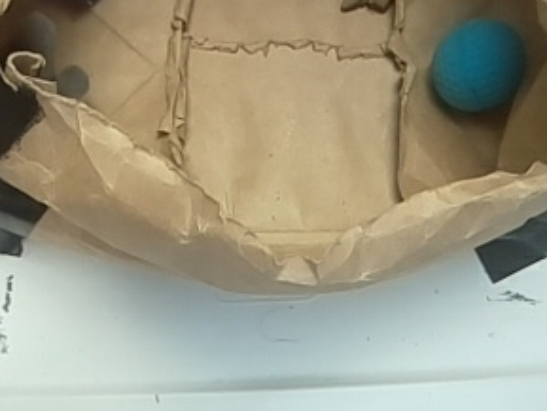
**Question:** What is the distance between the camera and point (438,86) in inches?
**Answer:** 12.4 inches

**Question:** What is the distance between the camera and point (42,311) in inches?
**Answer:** 11.1 inches

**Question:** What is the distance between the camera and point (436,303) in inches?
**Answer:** 12.1 inches

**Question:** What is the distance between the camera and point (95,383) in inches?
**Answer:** 11.0 inches

